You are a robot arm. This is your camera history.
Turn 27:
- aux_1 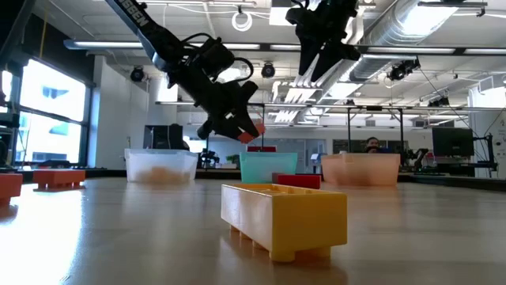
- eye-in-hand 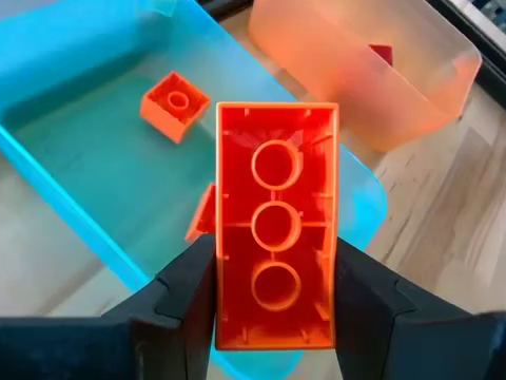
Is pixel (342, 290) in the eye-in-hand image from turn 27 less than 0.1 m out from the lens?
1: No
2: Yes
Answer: 2
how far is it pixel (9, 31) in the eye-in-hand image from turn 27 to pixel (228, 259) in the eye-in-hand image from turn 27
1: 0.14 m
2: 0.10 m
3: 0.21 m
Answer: 1
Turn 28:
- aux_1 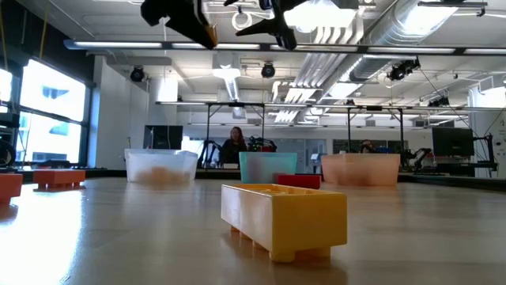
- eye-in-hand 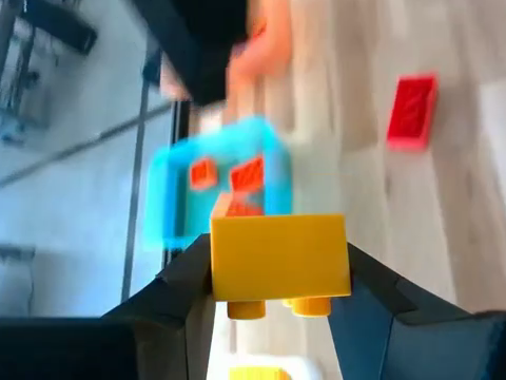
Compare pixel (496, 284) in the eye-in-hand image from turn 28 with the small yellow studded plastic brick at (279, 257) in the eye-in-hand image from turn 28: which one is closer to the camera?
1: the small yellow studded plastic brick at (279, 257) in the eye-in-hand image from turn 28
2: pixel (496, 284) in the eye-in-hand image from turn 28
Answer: 1
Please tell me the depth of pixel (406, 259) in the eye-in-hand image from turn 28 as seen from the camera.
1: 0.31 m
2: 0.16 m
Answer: 1
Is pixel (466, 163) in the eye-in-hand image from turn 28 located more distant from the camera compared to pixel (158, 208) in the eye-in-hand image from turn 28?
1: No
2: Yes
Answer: 1
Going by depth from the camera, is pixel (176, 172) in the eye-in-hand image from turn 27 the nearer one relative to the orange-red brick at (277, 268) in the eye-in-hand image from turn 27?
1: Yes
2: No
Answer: 2
